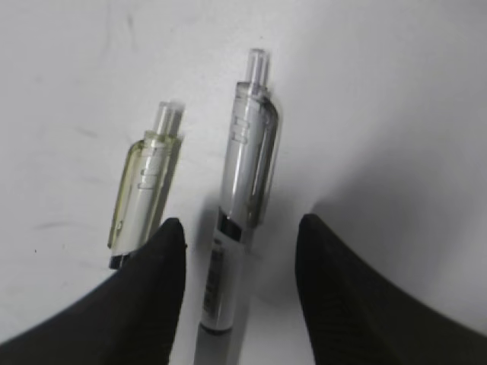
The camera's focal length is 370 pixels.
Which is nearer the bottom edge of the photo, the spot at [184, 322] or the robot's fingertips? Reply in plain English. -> The spot at [184, 322] is closer to the bottom edge than the robot's fingertips.
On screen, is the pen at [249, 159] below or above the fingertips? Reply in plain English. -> In the picture, the pen at [249, 159] is above the fingertips.
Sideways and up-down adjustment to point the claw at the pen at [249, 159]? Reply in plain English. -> Correction is 0.3 cm to the right and 2.8 cm up.
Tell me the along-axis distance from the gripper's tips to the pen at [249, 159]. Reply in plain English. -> Around 0.7 cm to go.
